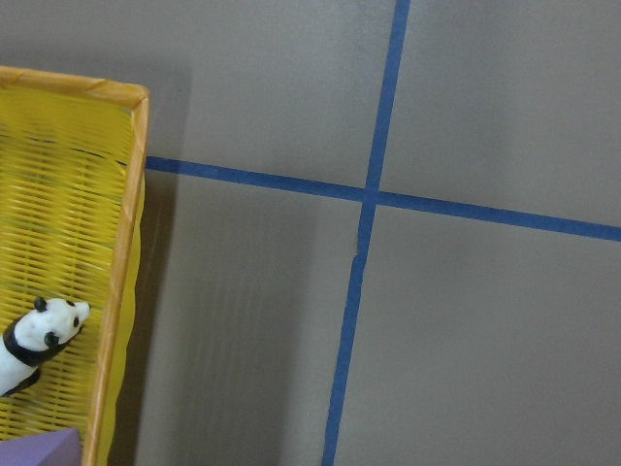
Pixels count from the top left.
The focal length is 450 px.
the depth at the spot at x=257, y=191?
~0.335 m
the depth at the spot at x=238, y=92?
~0.336 m
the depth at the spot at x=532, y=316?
~0.322 m
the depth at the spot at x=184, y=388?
~0.337 m
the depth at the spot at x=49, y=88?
~0.275 m
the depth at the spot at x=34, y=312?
~0.288 m
